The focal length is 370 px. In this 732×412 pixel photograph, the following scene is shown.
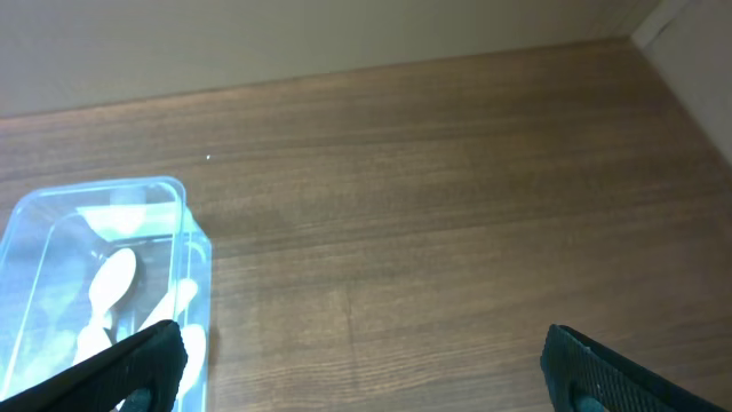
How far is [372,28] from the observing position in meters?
0.445

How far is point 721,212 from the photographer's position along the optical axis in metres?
0.417

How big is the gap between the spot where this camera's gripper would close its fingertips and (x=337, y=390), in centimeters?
26.2

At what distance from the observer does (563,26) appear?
0.504 metres

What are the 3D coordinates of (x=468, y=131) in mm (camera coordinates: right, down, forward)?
(131, -91, 459)

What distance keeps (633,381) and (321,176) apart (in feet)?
1.230

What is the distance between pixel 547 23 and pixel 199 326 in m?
0.553

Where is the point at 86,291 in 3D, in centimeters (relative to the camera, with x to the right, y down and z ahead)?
(-26.1, 8.2, 34.6)

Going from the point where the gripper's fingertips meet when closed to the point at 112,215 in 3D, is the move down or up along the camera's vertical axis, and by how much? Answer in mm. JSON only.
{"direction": "up", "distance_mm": 25}

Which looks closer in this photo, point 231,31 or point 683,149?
point 231,31

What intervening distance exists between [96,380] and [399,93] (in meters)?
0.464

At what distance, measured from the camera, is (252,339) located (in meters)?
0.341

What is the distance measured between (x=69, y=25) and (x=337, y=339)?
409mm

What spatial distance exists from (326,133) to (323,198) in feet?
0.294

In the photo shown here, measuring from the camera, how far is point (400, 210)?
0.406m

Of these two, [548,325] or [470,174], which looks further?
[470,174]

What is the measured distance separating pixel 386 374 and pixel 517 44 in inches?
18.30

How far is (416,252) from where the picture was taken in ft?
1.261

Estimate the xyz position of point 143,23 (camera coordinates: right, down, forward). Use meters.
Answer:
(-0.228, -0.189, 0.383)

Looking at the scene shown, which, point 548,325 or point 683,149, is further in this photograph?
point 683,149

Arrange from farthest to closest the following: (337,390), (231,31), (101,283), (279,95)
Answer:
(279,95), (231,31), (101,283), (337,390)

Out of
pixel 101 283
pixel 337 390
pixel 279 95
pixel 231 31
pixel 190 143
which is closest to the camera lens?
pixel 337 390

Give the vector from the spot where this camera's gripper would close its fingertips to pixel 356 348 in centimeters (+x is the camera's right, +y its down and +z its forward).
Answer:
(-0.6, 9.7, 24.5)

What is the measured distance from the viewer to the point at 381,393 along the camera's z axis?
323mm

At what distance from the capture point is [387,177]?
42.5cm

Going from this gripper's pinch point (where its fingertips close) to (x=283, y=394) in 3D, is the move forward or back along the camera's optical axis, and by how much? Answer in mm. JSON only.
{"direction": "forward", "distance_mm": 226}

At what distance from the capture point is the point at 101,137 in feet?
1.438
